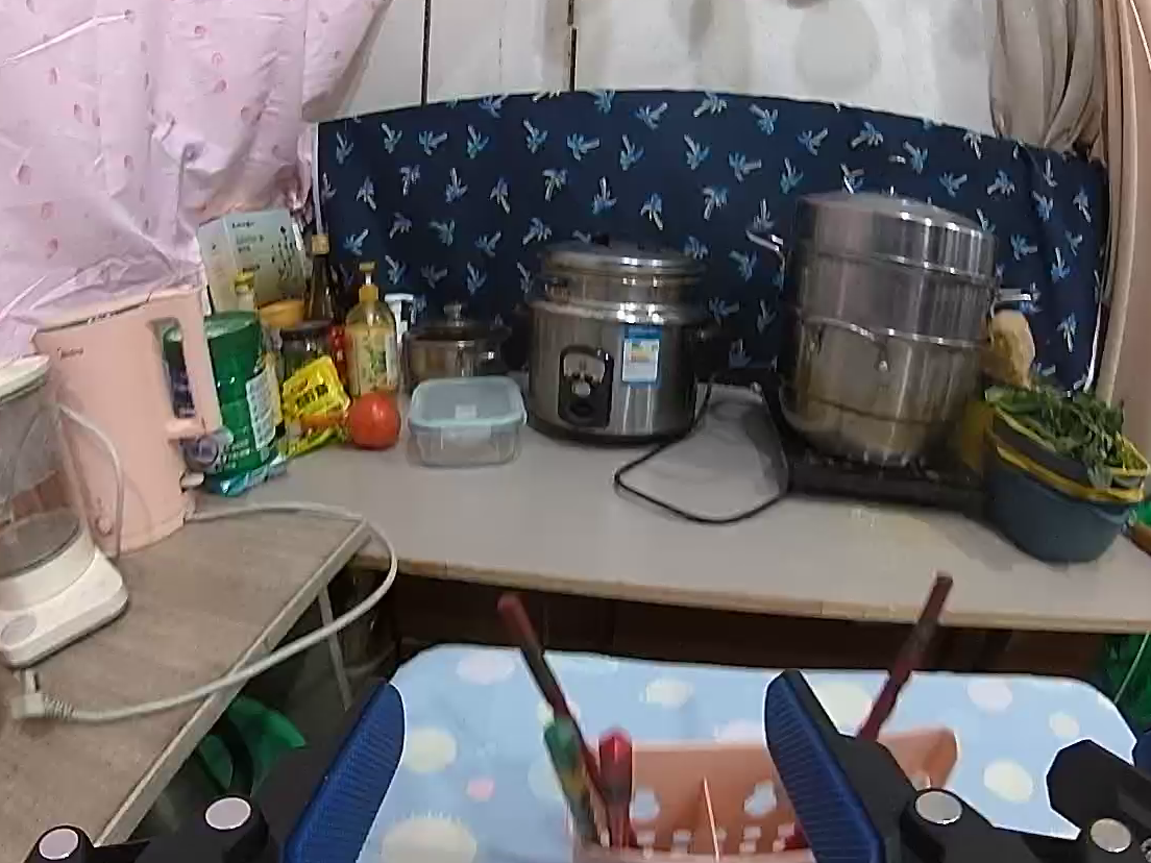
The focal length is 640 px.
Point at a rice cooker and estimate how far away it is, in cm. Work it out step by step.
Location: (621, 316)
Endpoints: (615, 439), (622, 243)
Size in the image = √((622 − 615)² + (439 − 243)²) = 196 px
Physical size ≈ 26.0 cm
Distance = focal length × physical size / size in the image = 640 × 26.0 / 196 = 84.9 cm
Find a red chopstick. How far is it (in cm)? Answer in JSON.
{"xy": [911, 655], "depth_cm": 25.4}
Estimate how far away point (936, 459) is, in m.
0.74
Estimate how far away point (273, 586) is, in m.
0.51
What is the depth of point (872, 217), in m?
0.61
